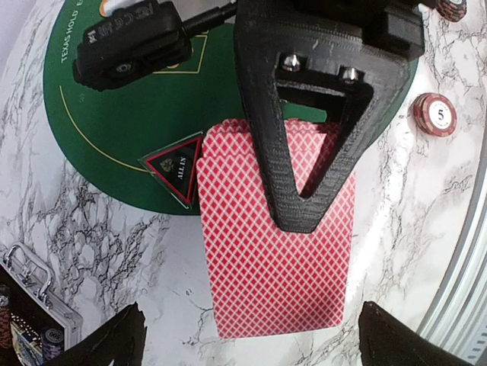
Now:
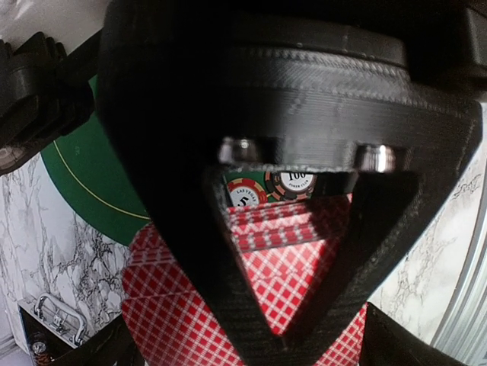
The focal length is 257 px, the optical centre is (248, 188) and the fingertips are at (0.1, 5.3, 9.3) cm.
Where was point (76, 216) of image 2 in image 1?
[66, 163]
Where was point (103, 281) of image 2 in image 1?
[80, 233]
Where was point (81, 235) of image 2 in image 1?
[67, 182]
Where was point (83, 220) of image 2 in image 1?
[72, 167]
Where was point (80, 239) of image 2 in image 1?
[65, 187]
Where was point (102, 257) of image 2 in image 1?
[84, 207]
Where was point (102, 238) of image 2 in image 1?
[88, 186]
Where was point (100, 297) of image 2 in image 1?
[73, 251]
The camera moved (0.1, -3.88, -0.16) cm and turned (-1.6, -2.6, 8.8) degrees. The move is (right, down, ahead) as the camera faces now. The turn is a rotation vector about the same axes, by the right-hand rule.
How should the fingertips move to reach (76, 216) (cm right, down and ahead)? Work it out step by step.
Same point in image 1: (66, 163)
Lens distortion: too large to triangulate
Estimated depth ≈ 26.2 cm
Right of the camera ≈ -20.8 cm
Down from the camera ≈ 3.5 cm
From the fingertips = (right, down, depth) - fingertips = (-20.8, 3.5, 26.2) - (0.1, 5.3, 9.3) = (-20.9, -1.8, 16.9) cm
Would the fingertips close on that exact spot? no
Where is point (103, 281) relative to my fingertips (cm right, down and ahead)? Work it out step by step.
Same point in image 1: (80, 233)
Lens distortion: too large to triangulate
Estimated depth ≈ 26.1 cm
Right of the camera ≈ -17.3 cm
Down from the camera ≈ 11.2 cm
From the fingertips = (right, down, depth) - fingertips = (-17.3, 11.2, 26.1) - (0.1, 5.3, 9.3) = (-17.4, 5.9, 16.8) cm
Would the fingertips close on that exact spot? no
